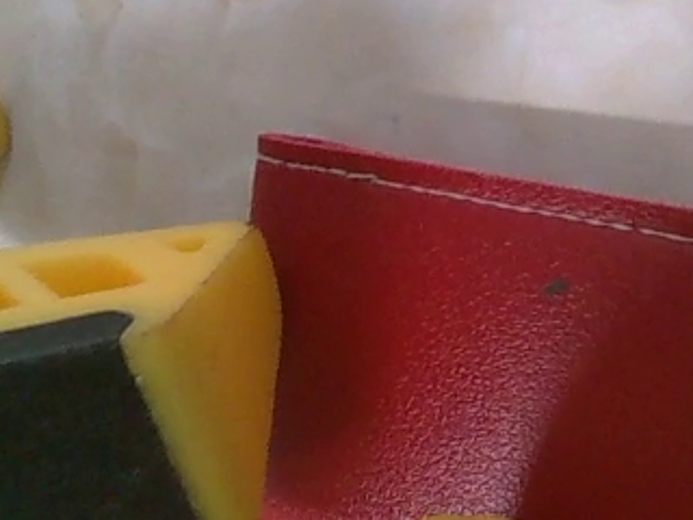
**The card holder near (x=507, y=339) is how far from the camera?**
It's 98 mm away.

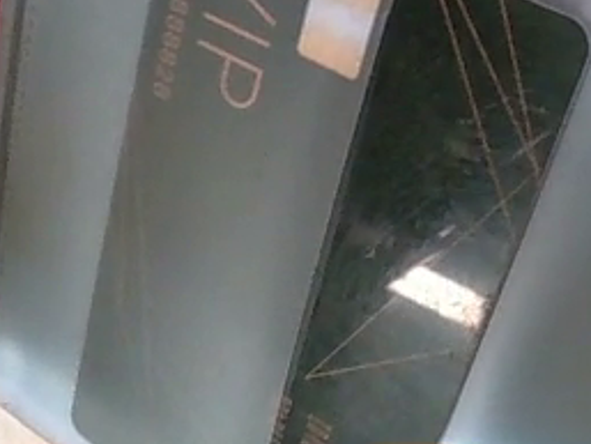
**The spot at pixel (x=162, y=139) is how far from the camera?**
It's 128 mm away.

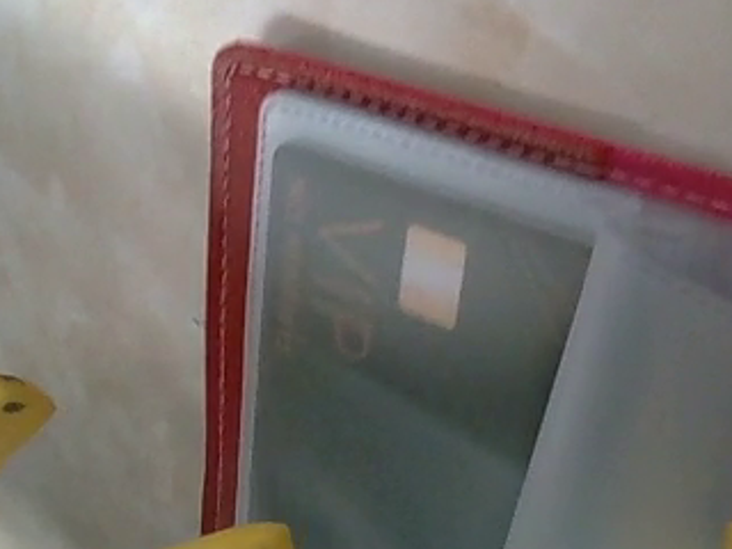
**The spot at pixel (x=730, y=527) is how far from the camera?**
It's 87 mm away.

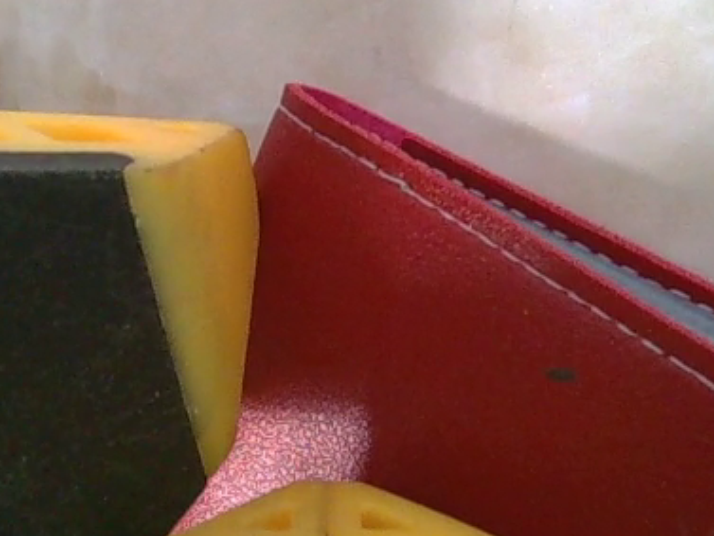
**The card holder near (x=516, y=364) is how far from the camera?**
It's 82 mm away.

